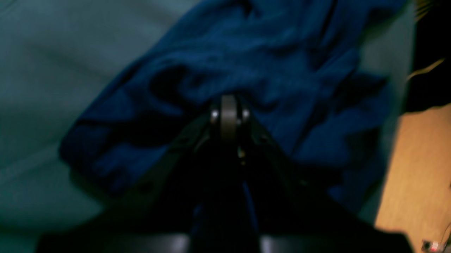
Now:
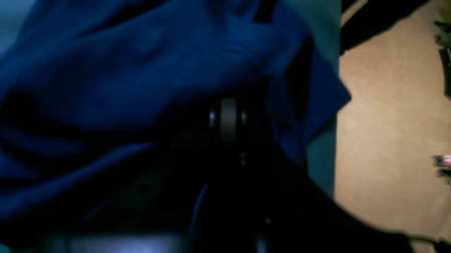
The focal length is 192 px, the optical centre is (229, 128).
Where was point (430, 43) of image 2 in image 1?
[449, 133]
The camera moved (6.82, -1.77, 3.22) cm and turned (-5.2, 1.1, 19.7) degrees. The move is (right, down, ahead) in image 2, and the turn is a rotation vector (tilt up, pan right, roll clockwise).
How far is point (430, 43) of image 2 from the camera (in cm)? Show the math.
In image 1: (449, 133)
Lens distortion: too large to triangulate
Depth by eye ≈ 125.9 cm
